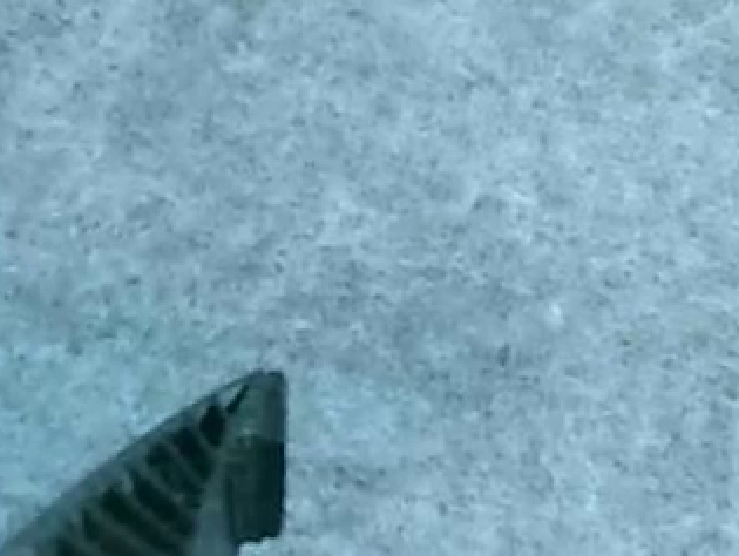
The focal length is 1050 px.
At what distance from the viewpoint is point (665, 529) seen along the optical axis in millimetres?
161

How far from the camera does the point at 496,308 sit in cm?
16.5

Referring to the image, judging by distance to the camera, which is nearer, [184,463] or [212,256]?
[184,463]

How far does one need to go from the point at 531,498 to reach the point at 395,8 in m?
0.08

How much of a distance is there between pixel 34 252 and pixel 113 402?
0.03 m

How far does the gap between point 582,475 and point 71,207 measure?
87mm

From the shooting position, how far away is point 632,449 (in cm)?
16.3

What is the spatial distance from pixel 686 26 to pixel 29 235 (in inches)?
4.62

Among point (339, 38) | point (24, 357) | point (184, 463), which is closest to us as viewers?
point (184, 463)

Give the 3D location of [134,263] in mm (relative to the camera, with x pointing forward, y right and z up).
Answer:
(159, -35, 2)

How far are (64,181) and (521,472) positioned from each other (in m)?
0.08

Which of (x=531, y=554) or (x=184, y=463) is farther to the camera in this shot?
(x=531, y=554)

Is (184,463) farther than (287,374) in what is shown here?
No

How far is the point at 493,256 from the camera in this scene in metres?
0.17

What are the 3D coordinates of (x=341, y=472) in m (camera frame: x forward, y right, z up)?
(0.156, -0.004, -0.028)

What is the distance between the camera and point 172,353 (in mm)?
156

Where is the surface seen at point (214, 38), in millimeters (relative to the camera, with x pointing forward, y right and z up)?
(172, -25, 39)

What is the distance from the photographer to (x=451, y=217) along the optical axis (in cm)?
16.8

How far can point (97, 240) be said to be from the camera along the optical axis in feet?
0.52

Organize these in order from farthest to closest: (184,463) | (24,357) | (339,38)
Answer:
(339,38) > (24,357) > (184,463)

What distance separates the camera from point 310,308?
6.34 inches

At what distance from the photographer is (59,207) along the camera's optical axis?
160 mm

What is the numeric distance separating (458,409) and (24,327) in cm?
6.5
